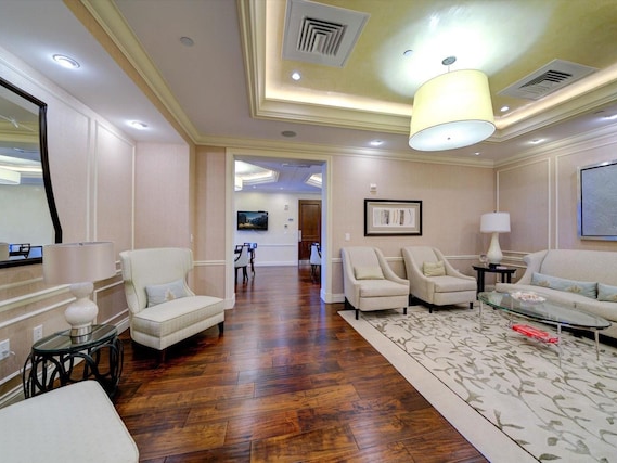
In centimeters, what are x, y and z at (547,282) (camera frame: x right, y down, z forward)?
(325, 69, 317)

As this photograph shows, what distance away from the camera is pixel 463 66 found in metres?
2.41

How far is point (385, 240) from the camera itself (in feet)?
13.9

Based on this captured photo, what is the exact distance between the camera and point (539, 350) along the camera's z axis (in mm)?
2336

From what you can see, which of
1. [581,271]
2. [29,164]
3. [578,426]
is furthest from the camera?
[581,271]

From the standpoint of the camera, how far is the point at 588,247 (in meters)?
3.27

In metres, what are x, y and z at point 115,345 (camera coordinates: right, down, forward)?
(-1.44, 0.85, 1.90)

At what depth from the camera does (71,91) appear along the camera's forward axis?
2171 millimetres

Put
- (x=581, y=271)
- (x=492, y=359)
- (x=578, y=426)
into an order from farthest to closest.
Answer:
(x=581, y=271) > (x=492, y=359) > (x=578, y=426)

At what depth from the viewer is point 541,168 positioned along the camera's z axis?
383cm

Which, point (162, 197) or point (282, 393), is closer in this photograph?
point (282, 393)

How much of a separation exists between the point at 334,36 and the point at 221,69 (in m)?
1.00

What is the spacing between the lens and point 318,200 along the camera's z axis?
8625mm

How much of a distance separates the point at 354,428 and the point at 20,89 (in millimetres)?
3148

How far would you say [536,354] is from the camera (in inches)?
89.6

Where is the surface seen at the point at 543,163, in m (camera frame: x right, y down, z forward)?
(3.84, -1.11, 3.80)

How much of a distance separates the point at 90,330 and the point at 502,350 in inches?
141

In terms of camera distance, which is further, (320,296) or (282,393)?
(320,296)

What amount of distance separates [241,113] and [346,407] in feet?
10.1

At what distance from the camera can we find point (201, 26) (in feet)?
5.57

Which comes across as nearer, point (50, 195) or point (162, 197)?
point (50, 195)

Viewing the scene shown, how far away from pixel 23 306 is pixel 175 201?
1.81 meters

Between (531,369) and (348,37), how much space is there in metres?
3.24
